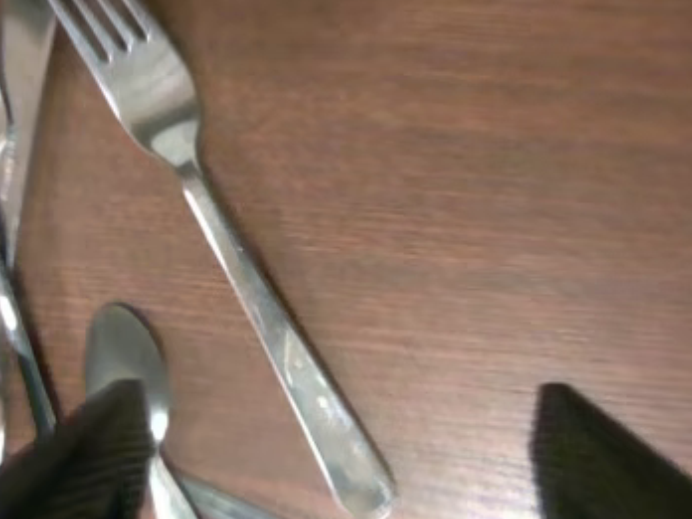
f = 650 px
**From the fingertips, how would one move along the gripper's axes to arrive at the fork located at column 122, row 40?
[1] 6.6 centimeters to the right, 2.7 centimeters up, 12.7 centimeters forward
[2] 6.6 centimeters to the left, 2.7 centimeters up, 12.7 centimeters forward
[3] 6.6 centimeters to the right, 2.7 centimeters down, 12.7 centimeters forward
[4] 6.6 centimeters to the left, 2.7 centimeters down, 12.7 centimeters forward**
2

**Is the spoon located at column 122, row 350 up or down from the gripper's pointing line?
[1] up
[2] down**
2

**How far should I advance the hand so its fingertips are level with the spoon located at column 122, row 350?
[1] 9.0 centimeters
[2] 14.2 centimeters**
1

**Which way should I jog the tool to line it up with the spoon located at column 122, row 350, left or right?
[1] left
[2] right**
1

